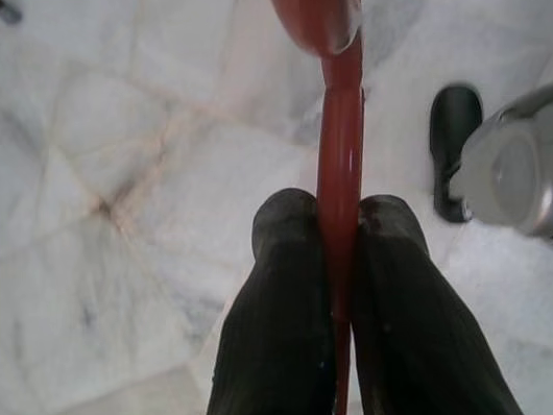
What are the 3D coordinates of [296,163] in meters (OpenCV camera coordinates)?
(0.029, -0.064, 0.602)

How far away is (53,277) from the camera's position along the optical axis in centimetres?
73.8

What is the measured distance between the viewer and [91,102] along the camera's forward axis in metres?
0.66

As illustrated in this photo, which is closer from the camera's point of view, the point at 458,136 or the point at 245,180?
the point at 458,136

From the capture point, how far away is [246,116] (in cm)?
60.6

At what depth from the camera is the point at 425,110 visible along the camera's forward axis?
569 millimetres

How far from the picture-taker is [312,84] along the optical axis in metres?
0.57

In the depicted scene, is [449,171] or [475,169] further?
[449,171]

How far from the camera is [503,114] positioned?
0.29 meters

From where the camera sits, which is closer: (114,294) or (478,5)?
(478,5)

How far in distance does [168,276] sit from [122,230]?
0.10 metres

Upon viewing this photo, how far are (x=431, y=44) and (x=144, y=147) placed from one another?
44.2 cm

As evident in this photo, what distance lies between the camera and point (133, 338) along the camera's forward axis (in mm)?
722

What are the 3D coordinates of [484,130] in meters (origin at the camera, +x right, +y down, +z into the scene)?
(0.163, -0.060, 0.319)

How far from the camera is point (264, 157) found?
0.61 metres

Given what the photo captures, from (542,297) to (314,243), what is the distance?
2.089 ft

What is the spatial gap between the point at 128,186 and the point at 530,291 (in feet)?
2.02

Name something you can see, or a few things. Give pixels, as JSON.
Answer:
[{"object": "red hanger", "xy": [338, 122]}]
